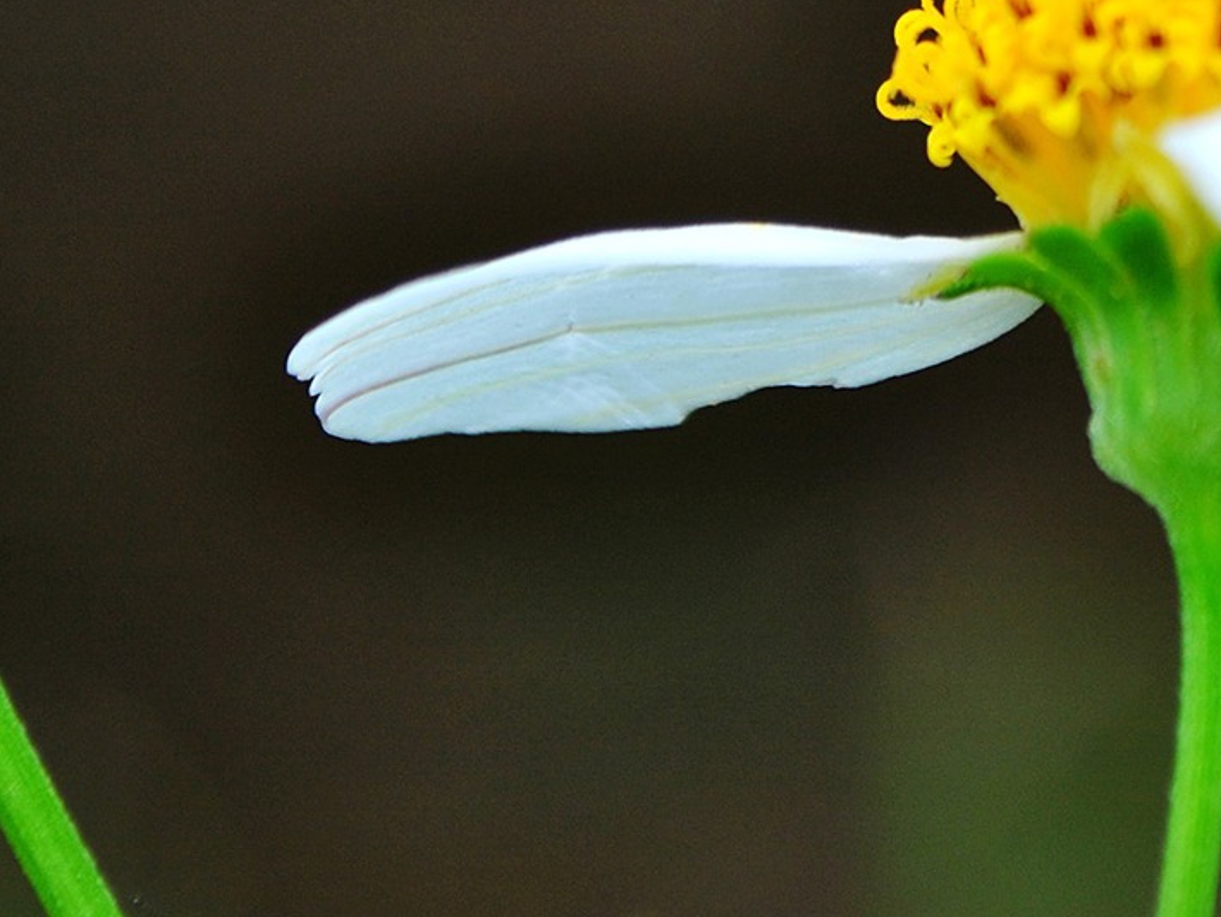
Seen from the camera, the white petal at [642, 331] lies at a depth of 6 cm.
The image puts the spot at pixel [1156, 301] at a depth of 6 cm.
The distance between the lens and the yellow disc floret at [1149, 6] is 6 cm.
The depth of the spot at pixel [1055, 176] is 6 cm.
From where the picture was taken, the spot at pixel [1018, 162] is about 6 cm away.
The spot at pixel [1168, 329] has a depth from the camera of 6 cm.
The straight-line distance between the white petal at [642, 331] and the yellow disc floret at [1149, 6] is 1 cm.
